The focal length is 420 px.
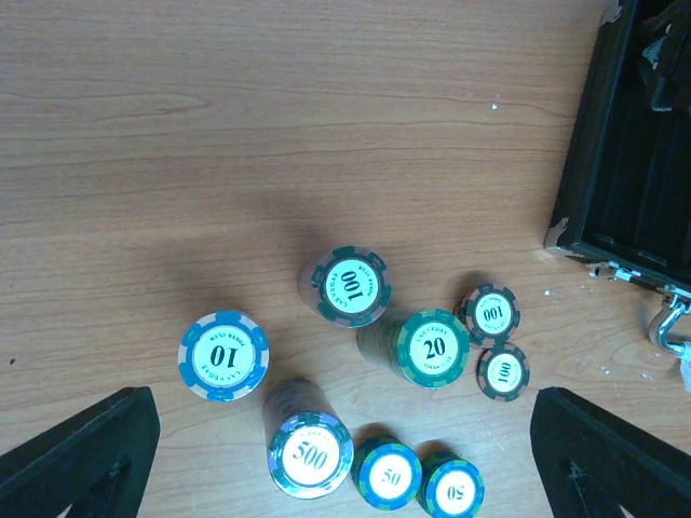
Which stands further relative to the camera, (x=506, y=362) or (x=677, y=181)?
(x=677, y=181)

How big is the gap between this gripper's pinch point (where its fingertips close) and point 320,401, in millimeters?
128

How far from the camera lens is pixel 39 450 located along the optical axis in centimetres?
6.4

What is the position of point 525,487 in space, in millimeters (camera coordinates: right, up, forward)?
(127, -156, 288)

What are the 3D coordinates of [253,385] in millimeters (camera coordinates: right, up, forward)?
(-40, -56, 190)

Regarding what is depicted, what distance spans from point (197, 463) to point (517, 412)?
21.2 cm

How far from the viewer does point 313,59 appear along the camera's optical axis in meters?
0.278

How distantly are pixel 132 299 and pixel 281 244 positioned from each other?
0.304 feet

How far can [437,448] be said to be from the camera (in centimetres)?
27.7

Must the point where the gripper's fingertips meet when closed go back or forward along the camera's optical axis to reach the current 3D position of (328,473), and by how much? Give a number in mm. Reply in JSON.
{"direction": "forward", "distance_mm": 98}

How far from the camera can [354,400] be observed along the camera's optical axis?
10.55 inches

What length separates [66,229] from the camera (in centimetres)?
23.9

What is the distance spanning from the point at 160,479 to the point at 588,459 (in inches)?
9.47

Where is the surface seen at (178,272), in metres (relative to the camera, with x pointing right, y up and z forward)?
(-0.097, -0.007, 0.251)

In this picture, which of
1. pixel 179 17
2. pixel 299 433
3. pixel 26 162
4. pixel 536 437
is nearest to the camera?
pixel 536 437

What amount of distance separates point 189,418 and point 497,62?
0.319m

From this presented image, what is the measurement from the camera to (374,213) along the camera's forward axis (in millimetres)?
280

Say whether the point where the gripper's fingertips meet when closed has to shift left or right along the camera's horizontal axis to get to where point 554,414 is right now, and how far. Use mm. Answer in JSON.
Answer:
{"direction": "right", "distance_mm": 43}

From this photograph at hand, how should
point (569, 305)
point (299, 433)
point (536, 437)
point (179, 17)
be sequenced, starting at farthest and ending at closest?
1. point (569, 305)
2. point (179, 17)
3. point (299, 433)
4. point (536, 437)

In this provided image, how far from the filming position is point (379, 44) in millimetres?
289

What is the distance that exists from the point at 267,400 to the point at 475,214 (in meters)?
0.186

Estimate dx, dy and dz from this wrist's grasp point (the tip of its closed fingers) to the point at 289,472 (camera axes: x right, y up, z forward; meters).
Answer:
(-0.024, -0.061, 0.094)

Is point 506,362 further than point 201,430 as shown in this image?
Yes

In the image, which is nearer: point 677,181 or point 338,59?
point 338,59

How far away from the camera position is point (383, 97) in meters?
0.287

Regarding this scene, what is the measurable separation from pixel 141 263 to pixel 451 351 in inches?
7.15

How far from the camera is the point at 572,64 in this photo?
32.2 cm
